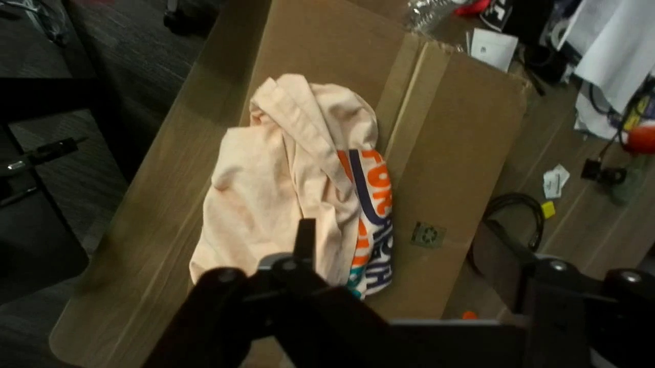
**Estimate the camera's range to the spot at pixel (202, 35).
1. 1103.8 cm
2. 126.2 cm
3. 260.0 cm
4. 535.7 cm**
2

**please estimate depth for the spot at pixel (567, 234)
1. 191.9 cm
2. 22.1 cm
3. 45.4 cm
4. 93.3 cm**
4

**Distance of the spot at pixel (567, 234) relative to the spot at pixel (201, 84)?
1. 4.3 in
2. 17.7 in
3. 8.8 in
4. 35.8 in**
4

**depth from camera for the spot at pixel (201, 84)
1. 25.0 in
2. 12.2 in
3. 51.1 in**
1

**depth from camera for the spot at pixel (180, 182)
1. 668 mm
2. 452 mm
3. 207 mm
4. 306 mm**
1

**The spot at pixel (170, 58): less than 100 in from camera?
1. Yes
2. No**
1

